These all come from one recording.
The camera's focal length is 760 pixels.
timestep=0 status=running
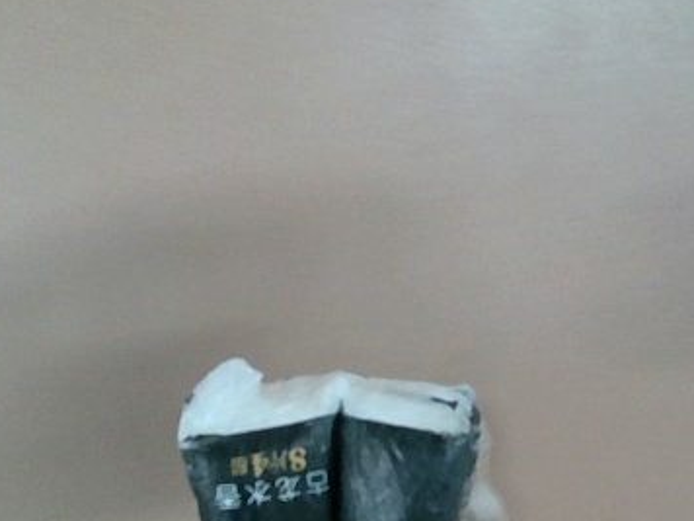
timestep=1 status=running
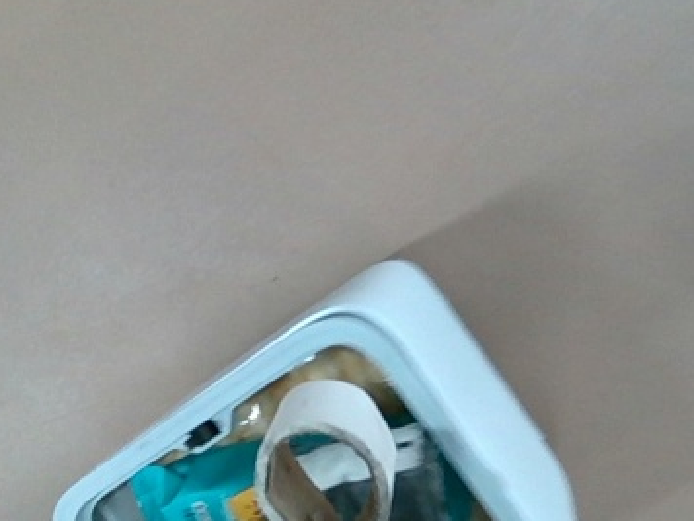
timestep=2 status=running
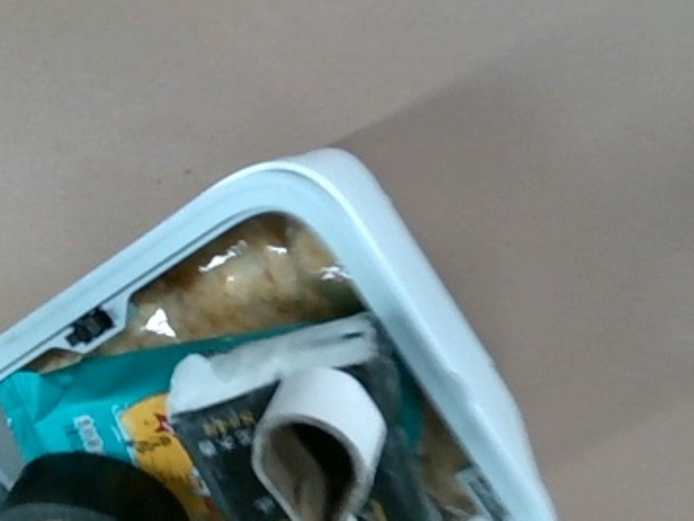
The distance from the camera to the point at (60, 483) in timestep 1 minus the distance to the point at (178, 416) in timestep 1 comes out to 0.163 m.
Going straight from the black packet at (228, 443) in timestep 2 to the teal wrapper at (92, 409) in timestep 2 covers 0.047 m.
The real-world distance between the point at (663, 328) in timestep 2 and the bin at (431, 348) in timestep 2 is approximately 0.158 m.
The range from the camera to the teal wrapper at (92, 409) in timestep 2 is 0.203 m.
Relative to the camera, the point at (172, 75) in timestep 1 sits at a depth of 0.348 m.
